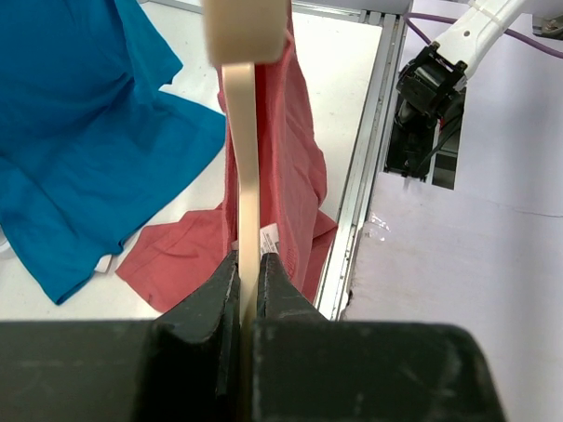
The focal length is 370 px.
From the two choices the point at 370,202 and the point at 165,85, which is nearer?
the point at 370,202

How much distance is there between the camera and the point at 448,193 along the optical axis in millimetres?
597

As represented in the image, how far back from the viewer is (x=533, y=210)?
0.586m

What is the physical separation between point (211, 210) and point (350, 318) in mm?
269

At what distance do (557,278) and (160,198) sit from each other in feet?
2.036

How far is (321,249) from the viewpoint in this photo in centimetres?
55.9

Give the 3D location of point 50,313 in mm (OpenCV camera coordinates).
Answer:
(-351, 156, 535)

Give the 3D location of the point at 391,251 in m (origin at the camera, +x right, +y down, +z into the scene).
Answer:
(0.167, 0.062, 0.561)

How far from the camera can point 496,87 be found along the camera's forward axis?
665mm

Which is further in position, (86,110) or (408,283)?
(86,110)

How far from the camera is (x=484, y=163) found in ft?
2.024

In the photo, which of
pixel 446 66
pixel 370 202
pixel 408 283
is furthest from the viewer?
pixel 370 202

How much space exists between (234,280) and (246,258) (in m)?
0.012

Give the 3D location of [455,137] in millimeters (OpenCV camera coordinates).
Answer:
(298, -127, 636)

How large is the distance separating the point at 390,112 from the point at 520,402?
18.72 inches

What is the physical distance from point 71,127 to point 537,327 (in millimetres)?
801

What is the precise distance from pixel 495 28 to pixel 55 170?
69.6 cm

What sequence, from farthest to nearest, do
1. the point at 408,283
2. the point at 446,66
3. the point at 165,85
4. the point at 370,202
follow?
the point at 165,85
the point at 370,202
the point at 408,283
the point at 446,66

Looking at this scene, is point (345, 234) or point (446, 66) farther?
point (345, 234)

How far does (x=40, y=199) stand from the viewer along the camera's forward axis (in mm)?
590

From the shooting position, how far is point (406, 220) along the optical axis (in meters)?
0.579

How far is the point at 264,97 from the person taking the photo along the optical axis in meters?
0.171

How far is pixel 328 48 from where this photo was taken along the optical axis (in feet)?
2.312
